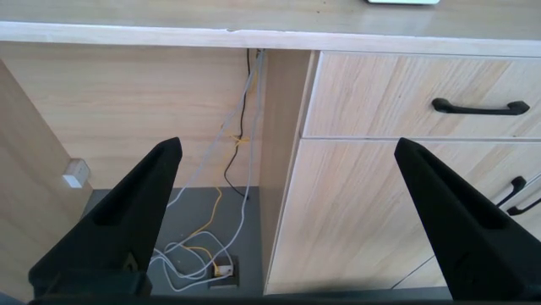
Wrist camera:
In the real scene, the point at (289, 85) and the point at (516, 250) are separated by 386 millimeters, point to point.
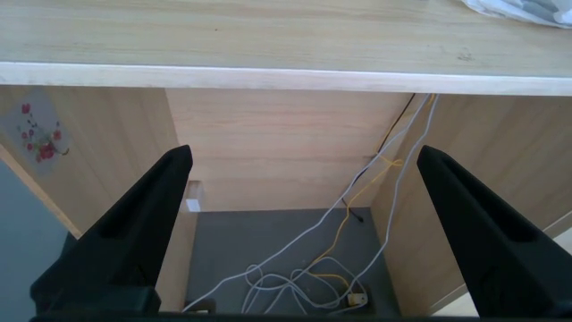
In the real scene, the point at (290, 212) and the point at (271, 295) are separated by 330 millimeters, point to point.
